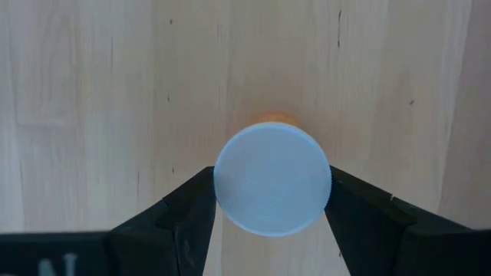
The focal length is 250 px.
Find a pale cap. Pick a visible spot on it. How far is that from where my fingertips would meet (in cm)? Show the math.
Where the fingertips would meet: at (269, 178), depth ≈ 10.9 cm
Pale cap: at (271, 178), depth ≈ 9.0 cm
Forward = object depth − fingertip depth = 9.0 − 10.9 = -1.9 cm
Right of the fingertips ≈ -0.1 cm
Down from the fingertips ≈ -0.3 cm
Distance = √(forward² + right² + down²) = √((-1.9)² + (-0.1)² + (-0.3)²) = 1.9 cm
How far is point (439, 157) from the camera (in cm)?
15.2
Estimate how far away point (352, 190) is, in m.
0.080
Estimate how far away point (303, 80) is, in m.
0.151
